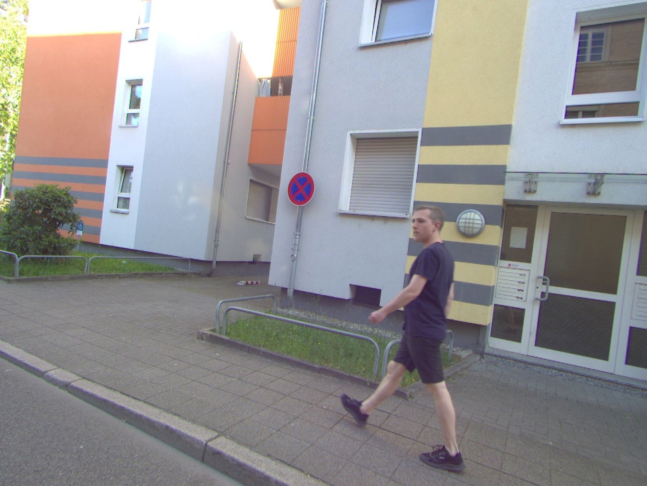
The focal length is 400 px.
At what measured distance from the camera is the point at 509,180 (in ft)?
19.2

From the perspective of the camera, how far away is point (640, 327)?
5373mm

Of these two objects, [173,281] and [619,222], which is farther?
[173,281]

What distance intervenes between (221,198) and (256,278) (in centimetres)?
324

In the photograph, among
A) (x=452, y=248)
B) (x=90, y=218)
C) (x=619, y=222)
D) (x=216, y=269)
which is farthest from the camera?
(x=90, y=218)

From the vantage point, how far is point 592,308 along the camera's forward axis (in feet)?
18.4

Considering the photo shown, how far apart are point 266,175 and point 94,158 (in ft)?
19.8

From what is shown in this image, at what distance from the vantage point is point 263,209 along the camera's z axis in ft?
49.3

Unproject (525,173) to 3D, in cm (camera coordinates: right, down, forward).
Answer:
(246, -81, 503)

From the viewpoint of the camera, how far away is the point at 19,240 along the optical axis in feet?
29.1

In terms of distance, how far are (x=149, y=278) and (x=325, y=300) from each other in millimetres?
5490

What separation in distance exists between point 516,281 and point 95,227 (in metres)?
13.2

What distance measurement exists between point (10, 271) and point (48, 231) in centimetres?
137

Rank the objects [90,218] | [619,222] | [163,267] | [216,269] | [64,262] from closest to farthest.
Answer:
1. [619,222]
2. [64,262]
3. [163,267]
4. [216,269]
5. [90,218]

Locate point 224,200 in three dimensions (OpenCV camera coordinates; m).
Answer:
(-3.09, -1.27, 12.30)

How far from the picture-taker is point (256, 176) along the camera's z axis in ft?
45.2

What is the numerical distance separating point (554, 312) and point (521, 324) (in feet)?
1.47

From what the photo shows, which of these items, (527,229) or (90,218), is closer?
(527,229)

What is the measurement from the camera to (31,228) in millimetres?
8980

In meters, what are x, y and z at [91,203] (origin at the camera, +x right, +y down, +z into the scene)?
(-8.12, -1.35, 13.63)

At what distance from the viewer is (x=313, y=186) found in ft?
23.0

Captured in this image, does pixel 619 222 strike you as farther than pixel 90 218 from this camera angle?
No

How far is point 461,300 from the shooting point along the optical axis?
3.08 metres
